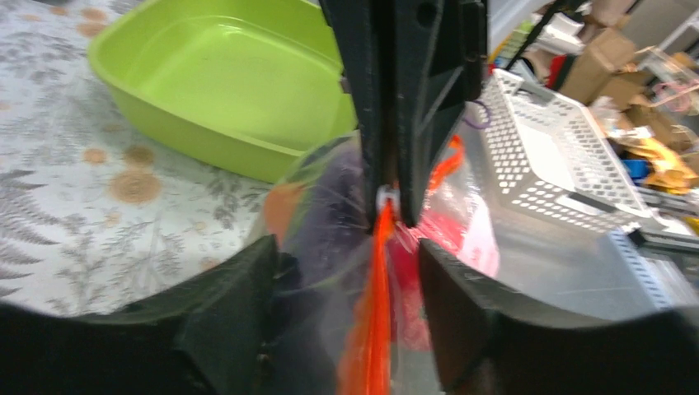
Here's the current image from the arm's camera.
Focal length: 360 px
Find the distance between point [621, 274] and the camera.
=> 54.7 centimetres
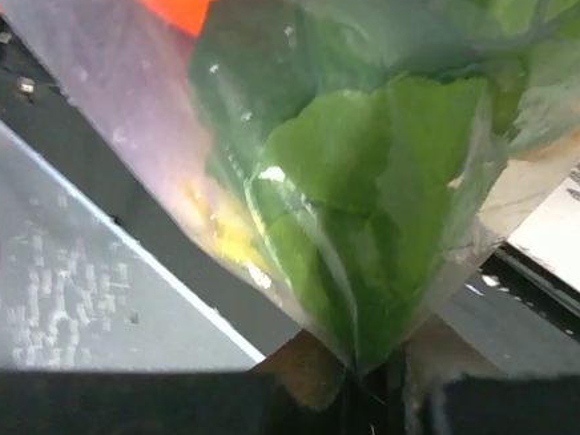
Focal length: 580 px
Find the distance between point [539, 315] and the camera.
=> 20.2 centimetres
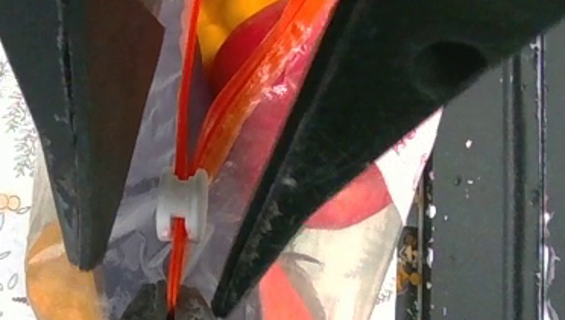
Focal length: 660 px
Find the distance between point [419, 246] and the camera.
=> 38.2 centimetres
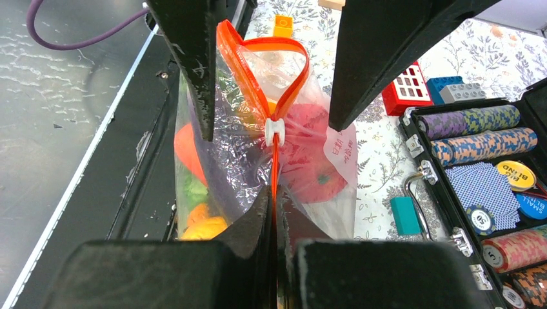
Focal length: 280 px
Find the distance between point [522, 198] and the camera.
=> 40.7 centimetres
